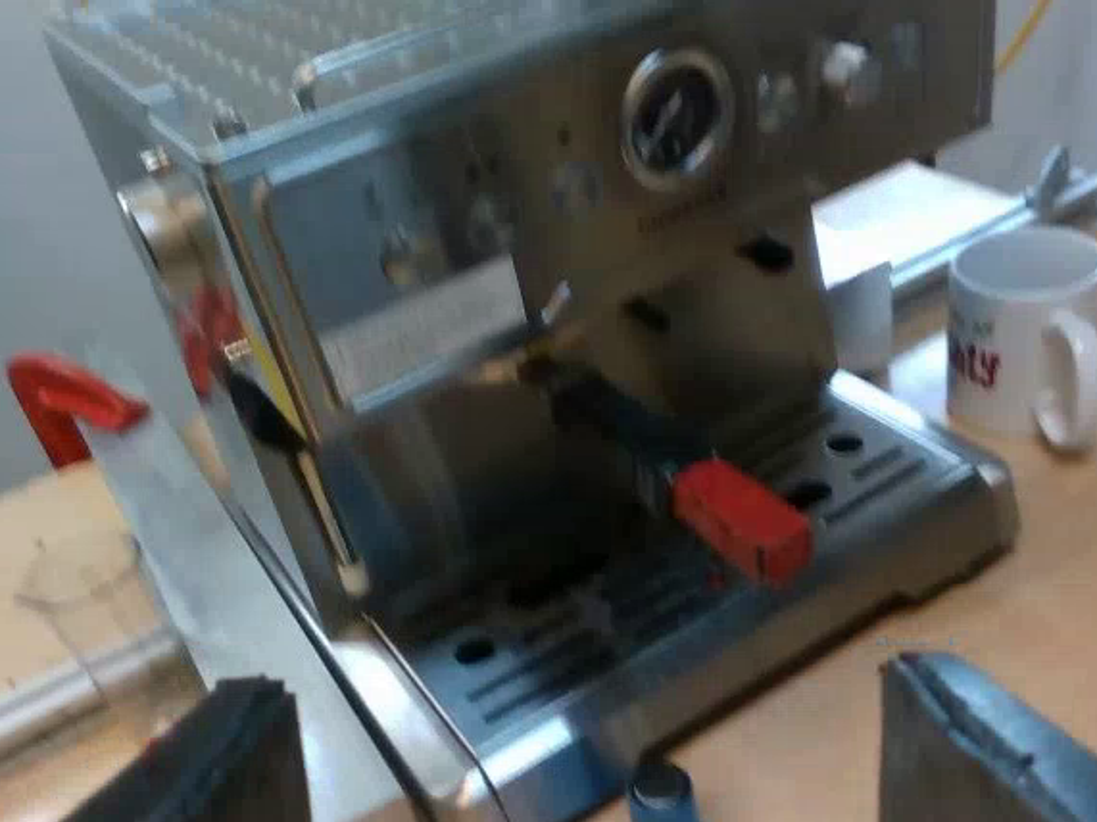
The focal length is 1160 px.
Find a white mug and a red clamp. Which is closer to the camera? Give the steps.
White mug: pixel (1030, 337), depth ≈ 62.8 cm
Red clamp: pixel (70, 392), depth ≈ 76.8 cm
Comparison: 62.8 < 76.8
Closer to the camera: white mug
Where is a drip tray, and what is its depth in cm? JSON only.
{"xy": [896, 481], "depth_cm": 57.2}
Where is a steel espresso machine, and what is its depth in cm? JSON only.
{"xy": [513, 231], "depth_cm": 38.2}
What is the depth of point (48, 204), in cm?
101.9
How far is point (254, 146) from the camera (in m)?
0.33
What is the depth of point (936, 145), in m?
0.47
